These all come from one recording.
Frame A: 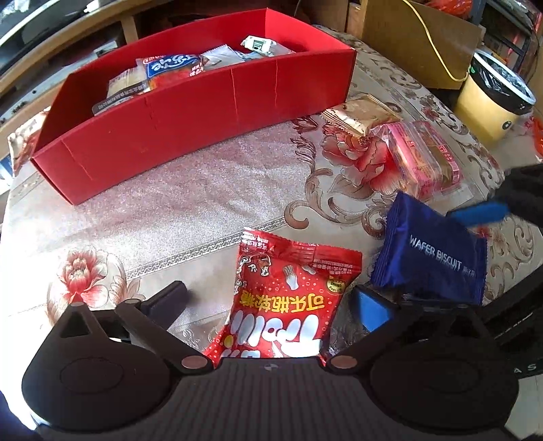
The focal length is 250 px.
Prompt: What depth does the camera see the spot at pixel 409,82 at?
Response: 26.4 centimeters

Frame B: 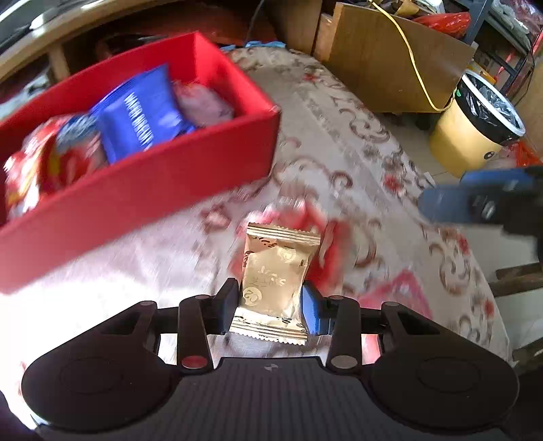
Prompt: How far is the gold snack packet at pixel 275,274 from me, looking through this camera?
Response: 14.7 centimeters

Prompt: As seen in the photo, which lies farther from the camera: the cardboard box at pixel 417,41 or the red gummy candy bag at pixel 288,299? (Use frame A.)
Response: The cardboard box

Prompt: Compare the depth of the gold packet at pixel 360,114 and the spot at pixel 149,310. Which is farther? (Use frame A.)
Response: The gold packet at pixel 360,114

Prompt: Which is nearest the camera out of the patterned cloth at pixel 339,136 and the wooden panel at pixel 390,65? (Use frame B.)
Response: The patterned cloth

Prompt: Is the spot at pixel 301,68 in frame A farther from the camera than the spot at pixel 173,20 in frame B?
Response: No

